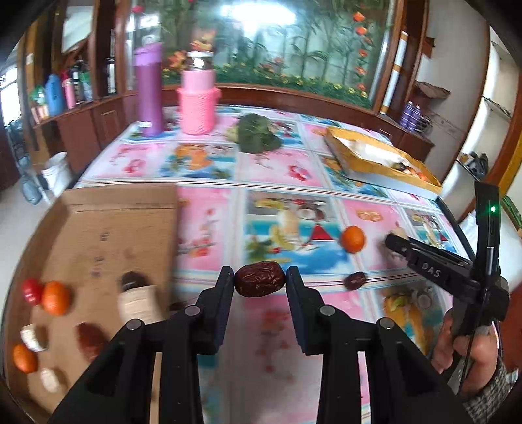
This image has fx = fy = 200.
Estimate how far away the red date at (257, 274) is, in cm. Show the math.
True span ≈ 2.1 cm
Endpoints: (255, 262), (263, 296)
Apparent span = √((263 - 255)² + (296 - 262)²) = 35 px
Distance from the camera = focal length · true span / apparent span = 200 · 2.1 / 35 = 12.0 cm
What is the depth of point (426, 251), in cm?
14.0
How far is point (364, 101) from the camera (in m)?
1.108
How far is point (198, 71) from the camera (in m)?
0.297
